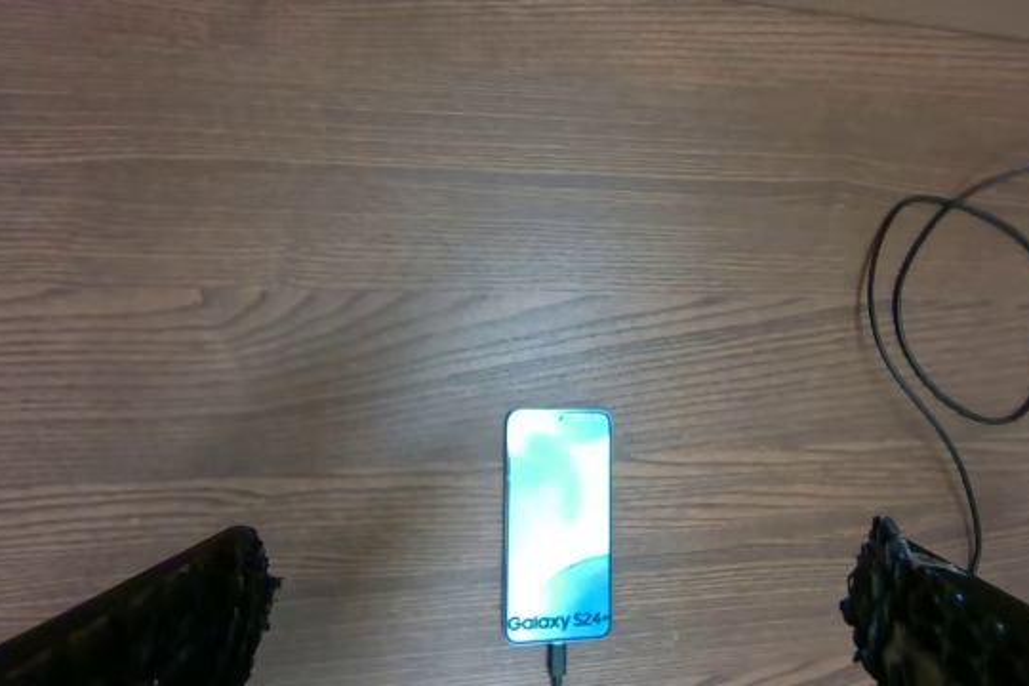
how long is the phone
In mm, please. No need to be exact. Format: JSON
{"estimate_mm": 157}

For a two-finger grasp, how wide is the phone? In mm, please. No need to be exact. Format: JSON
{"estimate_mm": 75}

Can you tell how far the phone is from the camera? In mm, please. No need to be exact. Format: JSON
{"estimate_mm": 439}

